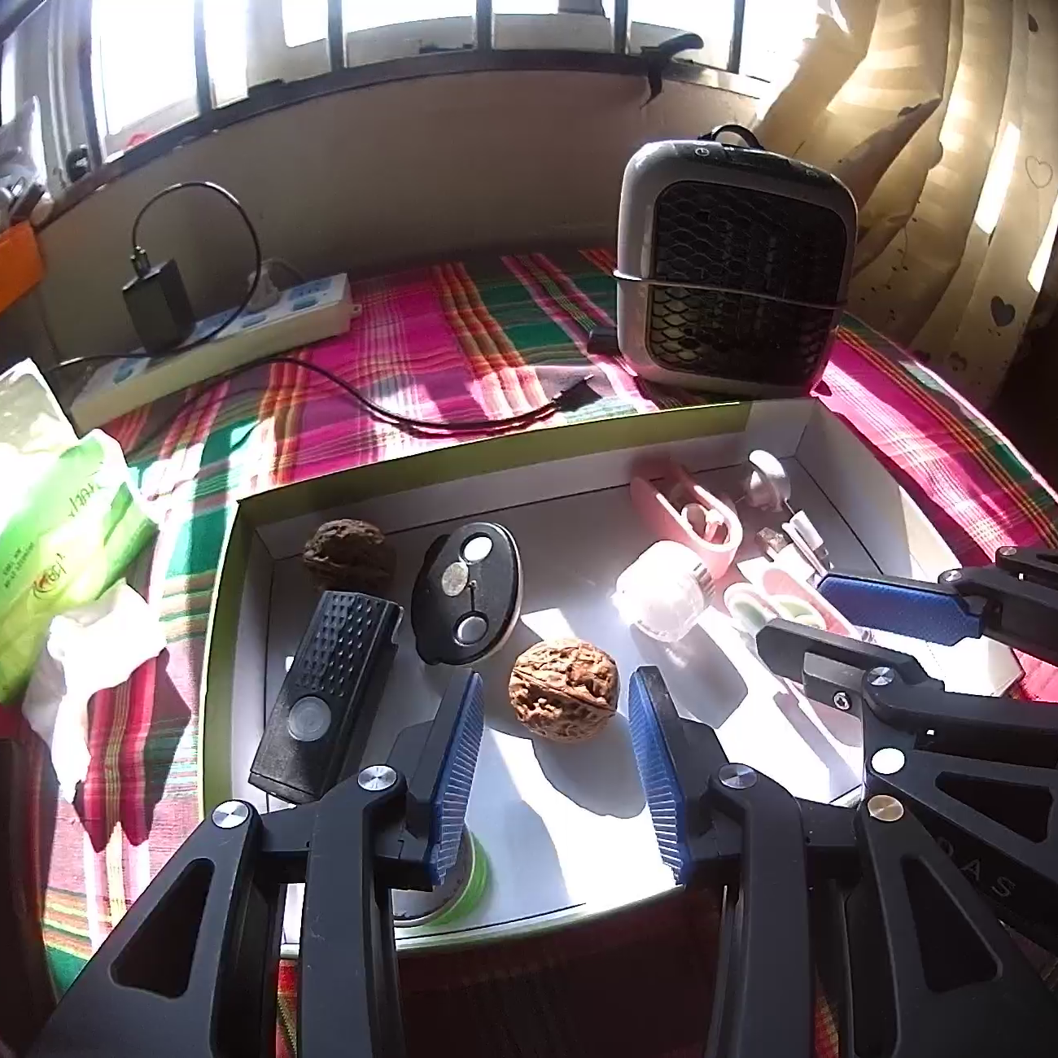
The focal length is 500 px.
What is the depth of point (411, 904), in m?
0.082
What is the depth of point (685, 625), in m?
0.148
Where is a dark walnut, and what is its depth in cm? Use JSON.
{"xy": [349, 554], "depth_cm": 15.0}
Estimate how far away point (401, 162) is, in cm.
35.6
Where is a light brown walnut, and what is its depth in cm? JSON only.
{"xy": [565, 691], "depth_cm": 12.4}
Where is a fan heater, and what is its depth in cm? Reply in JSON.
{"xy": [732, 276], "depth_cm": 19.6}
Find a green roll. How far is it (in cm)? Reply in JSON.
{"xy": [465, 887], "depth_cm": 8.7}
